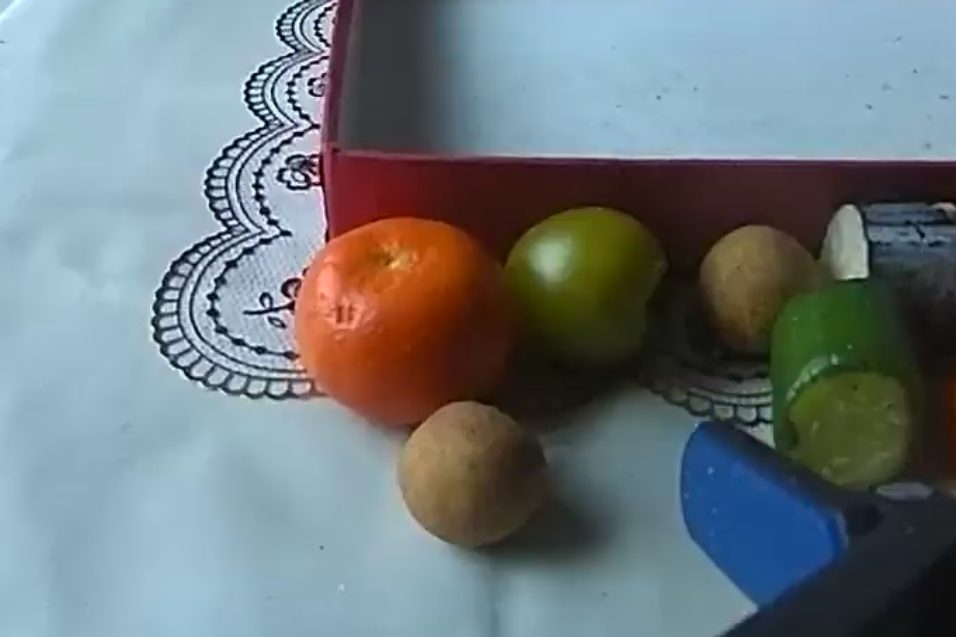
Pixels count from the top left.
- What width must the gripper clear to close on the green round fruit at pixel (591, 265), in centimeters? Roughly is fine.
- 3cm.
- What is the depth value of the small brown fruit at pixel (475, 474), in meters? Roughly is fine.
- 0.18m.
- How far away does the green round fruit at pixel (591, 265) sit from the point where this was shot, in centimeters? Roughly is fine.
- 21cm.
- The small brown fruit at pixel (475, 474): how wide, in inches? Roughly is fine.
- 1in.
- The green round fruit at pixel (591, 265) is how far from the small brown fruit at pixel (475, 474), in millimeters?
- 56mm.
